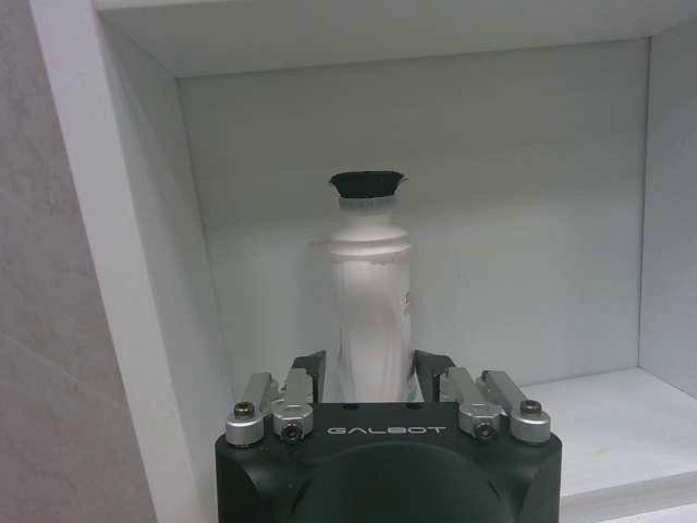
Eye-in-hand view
the spot at pixel (32, 197) depth from viewpoint ... 222 millimetres
the spot at pixel (532, 126) depth value ... 241 millimetres
estimated depth of the black cap near (367, 185) ... 183 millimetres
Euclidean distance the black cap near (367, 185) to the spot at pixel (325, 222) ... 60 millimetres
the spot at pixel (471, 172) distance from the spot at pixel (532, 126) ... 44 millimetres
depth to the spot at pixel (15, 466) ... 250 millimetres
closer to camera (the spot at pixel (626, 350) vs the spot at pixel (80, 272)) ... The spot at pixel (80, 272)
